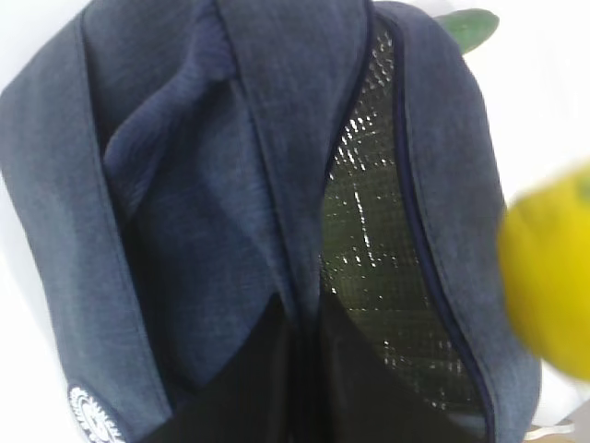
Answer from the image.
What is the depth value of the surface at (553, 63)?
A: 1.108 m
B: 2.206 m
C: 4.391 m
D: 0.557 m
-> D
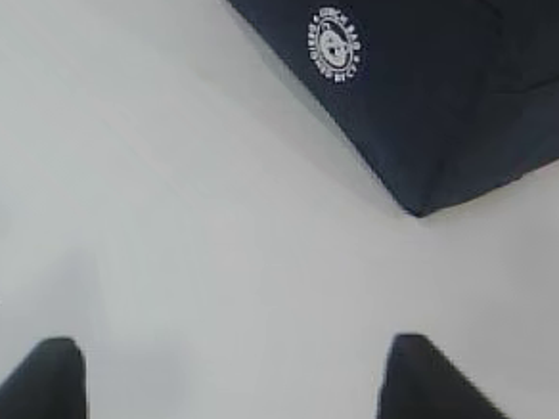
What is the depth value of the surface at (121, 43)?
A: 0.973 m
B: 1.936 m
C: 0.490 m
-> C
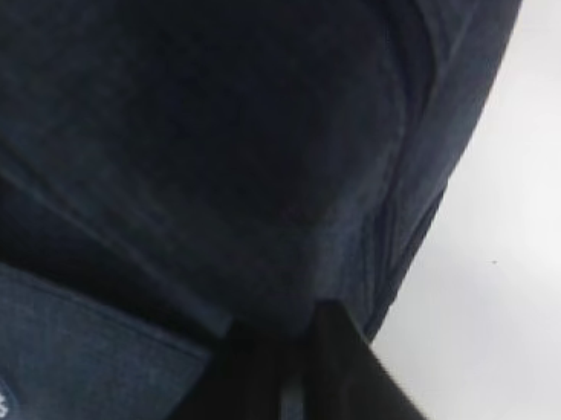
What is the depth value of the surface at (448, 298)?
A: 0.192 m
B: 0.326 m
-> B
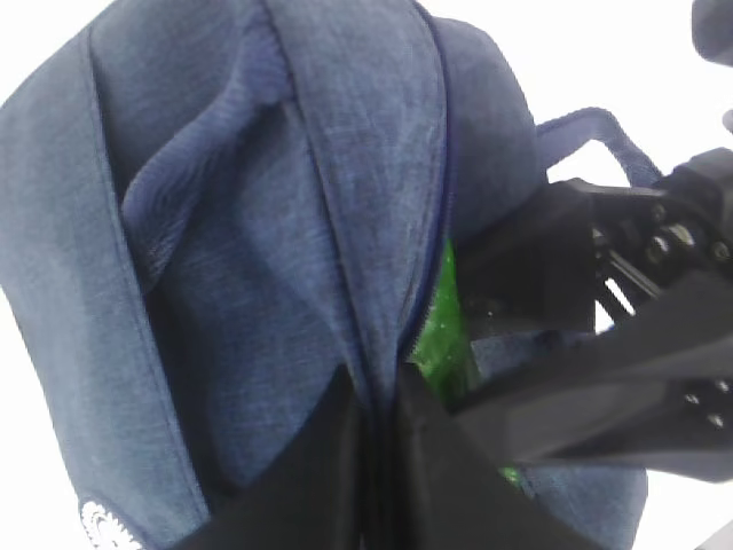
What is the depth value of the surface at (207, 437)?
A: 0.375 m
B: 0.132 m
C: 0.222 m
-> B
